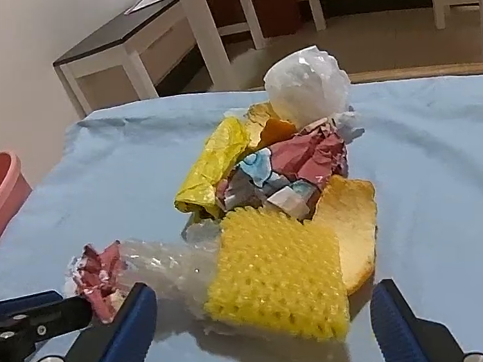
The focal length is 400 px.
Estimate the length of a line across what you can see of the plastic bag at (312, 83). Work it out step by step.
Real size ~ 5.7 cm
Edges: (270, 100), (344, 72)
Size in the image = sqrt((344 - 270)**2 + (100 - 72)**2) = 79 px
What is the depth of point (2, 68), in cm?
88.9
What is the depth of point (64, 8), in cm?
108.0
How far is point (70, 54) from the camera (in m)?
1.05
